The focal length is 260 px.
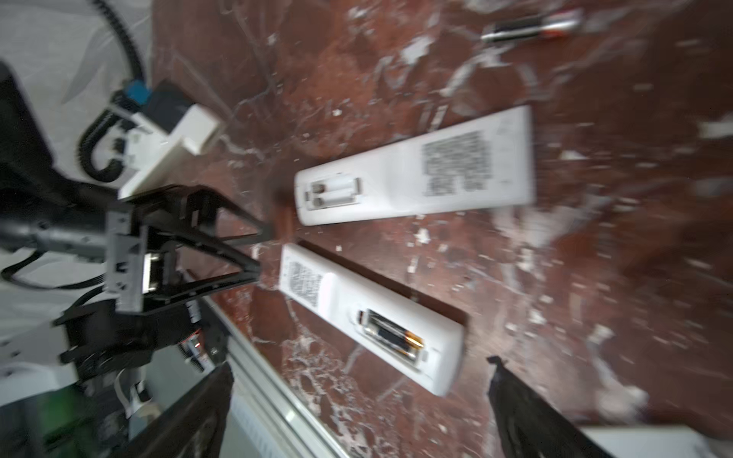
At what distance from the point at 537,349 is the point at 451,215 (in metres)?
0.091

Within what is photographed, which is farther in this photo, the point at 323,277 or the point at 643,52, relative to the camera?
the point at 323,277

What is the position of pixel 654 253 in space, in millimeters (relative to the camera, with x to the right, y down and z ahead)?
(141, 10, 123)

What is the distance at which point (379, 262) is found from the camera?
217 mm

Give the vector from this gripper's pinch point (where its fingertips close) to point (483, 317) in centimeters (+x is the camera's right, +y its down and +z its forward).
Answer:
(8.5, 0.3, 7.7)

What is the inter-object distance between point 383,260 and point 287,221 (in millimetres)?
124

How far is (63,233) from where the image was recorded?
0.615ft

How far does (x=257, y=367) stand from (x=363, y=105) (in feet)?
1.081

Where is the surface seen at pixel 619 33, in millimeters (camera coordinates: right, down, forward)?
(125, -88, 123)

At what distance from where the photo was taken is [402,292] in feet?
0.674

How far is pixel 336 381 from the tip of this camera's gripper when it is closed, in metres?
0.191

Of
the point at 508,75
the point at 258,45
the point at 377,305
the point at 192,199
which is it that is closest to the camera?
the point at 508,75

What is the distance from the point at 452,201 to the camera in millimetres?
159

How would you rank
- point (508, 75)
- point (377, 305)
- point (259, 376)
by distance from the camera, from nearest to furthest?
point (508, 75), point (377, 305), point (259, 376)

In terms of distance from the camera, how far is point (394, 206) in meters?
0.182

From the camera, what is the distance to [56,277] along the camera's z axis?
530mm

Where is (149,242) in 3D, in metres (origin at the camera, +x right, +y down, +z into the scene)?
(-0.136, 0.007, 0.168)

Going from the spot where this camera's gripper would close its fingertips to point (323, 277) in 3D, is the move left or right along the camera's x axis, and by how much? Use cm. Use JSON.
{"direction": "left", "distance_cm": 2.9}

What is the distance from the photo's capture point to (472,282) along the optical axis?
6.83 inches

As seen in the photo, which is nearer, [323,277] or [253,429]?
[323,277]

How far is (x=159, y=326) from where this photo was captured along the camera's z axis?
14.75 inches

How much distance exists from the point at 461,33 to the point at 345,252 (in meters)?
0.172

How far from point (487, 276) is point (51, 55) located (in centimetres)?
72.3

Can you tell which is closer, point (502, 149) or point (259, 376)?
point (502, 149)

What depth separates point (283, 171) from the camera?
0.278m

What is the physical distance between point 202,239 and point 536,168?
0.713ft

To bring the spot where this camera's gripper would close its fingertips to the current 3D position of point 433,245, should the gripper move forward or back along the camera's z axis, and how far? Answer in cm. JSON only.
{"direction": "forward", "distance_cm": 9.3}
